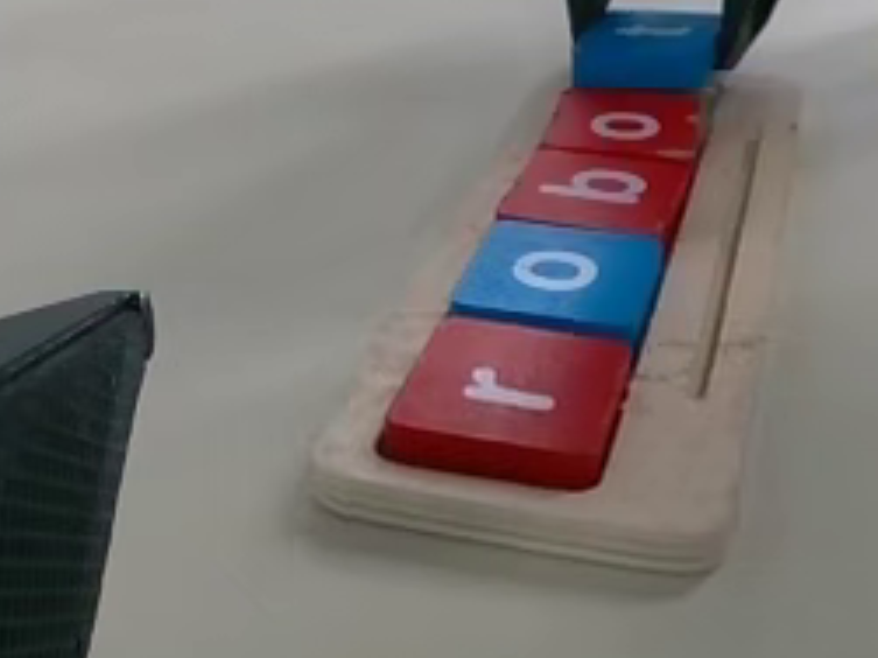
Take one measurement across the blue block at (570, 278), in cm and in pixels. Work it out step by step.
True span: about 3.1 cm
Edge pixels: (469, 263), (655, 291)
Span in the image = sqrt((655 - 469)^2 + (291 - 263)^2) = 188 px
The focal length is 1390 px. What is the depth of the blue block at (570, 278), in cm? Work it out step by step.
Depth = focal length * true span / span in the image = 1390 * 3.1 / 188 = 22.9 cm
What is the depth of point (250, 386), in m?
0.214
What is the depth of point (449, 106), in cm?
31.1
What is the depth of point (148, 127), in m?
0.303
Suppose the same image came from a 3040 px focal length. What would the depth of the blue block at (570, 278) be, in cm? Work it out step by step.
Depth = focal length * true span / span in the image = 3040 * 3.1 / 188 = 50.1 cm
